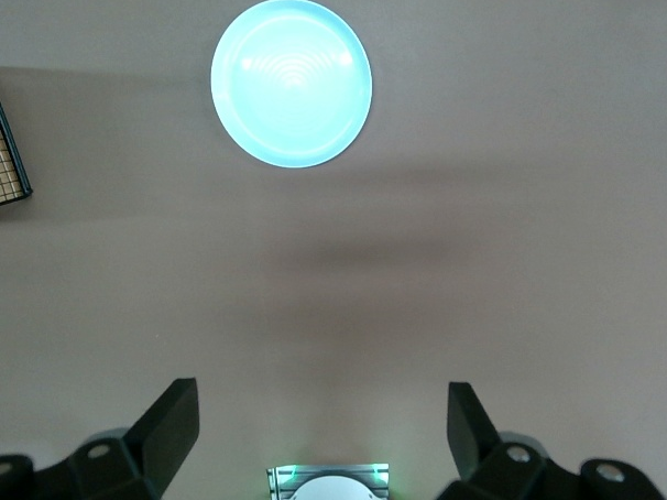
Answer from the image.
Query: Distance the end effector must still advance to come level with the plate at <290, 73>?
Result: About 36.5 cm
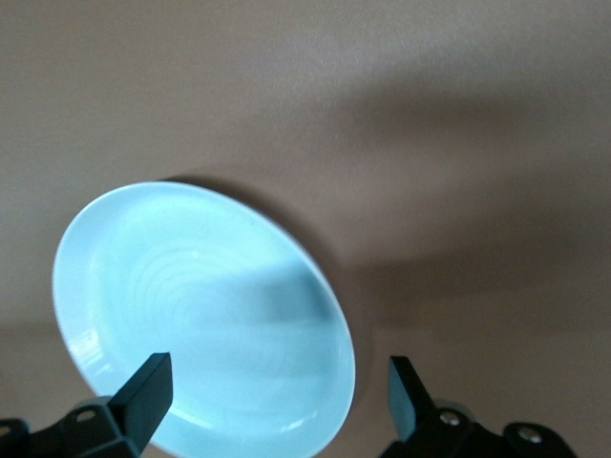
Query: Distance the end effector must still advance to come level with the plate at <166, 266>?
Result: About 5.3 cm
